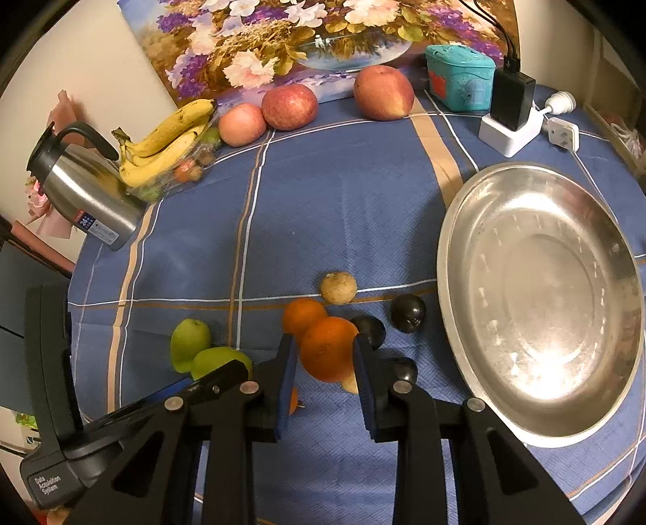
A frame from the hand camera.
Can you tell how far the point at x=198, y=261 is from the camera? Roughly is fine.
Around 10 in
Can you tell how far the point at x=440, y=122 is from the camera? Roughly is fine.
Around 9 in
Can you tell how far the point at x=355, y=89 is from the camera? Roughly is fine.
Around 9 in
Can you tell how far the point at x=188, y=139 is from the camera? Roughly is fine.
Around 11 in
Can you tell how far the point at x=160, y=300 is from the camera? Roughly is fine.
Around 10 in
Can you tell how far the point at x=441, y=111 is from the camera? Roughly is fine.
Around 10 in
